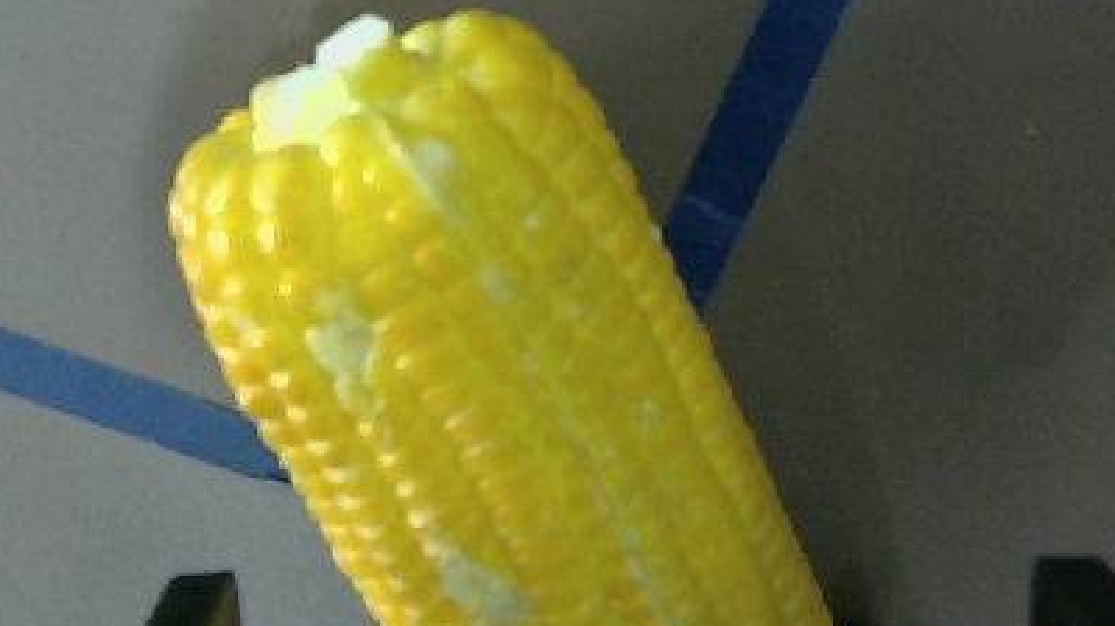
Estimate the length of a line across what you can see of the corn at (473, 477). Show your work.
Actual size ≈ 4.8 cm
Edge pixels: (328, 544), (717, 365)
Size in pixels = √((717 − 328)² + (544 − 365)²) = 428 px
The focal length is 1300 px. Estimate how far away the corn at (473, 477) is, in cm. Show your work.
Depth = focal length × actual size / size in pixels = 1300 × 4.8 / 428 = 14.6 cm
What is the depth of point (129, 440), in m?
0.191
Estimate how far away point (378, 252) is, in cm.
12.8
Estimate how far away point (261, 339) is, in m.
0.132
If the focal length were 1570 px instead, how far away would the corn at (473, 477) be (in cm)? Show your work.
Depth = focal length × actual size / size in pixels = 1570 × 4.8 / 428 = 17.6 cm
